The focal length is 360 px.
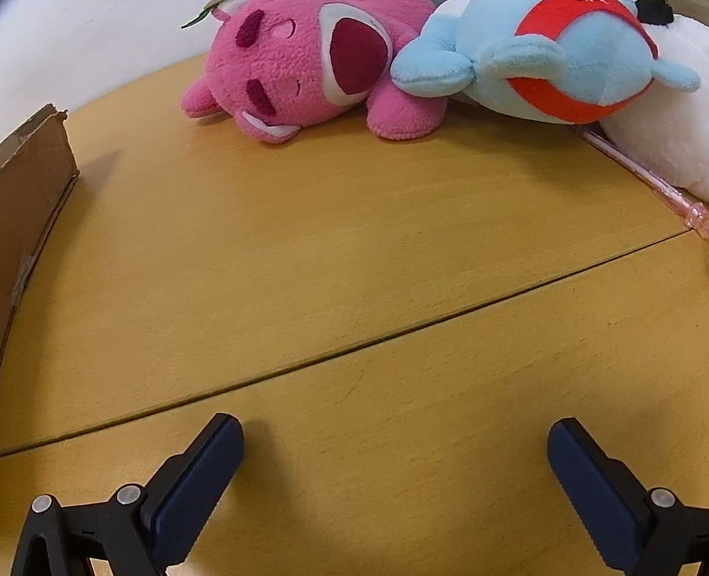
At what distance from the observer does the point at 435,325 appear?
13.5 cm

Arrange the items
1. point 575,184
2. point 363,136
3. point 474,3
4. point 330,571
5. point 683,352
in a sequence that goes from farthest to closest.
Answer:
point 363,136 > point 575,184 > point 474,3 > point 683,352 > point 330,571

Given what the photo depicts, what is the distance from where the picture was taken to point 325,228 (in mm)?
177

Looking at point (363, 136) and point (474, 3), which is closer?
point (474, 3)

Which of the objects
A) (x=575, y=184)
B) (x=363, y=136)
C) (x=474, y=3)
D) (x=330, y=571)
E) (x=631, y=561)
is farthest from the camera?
(x=363, y=136)

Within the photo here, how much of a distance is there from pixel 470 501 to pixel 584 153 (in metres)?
0.254

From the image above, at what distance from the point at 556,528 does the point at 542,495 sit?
13 millimetres

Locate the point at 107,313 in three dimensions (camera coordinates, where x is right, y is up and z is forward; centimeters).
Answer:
(-12.9, -1.1, 15.5)

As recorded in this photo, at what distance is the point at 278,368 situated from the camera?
0.423ft

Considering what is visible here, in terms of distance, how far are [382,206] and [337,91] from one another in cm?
10.3

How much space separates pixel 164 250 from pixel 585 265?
218 mm

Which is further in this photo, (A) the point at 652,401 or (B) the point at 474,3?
(B) the point at 474,3

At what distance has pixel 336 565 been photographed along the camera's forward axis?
0.084 meters

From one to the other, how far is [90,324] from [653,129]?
1.157 ft

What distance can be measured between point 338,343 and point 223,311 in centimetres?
5.4

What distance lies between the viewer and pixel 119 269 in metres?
0.176

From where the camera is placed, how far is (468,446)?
0.104 meters

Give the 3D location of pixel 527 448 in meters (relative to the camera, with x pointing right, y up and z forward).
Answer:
(0.056, -0.052, 0.100)

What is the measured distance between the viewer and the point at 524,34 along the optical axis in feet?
0.426

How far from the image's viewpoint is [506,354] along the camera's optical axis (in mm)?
123

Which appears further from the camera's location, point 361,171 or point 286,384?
point 361,171

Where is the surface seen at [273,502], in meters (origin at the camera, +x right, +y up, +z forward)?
(-0.027, -0.066, 0.098)

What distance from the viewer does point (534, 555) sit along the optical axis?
3.03 inches
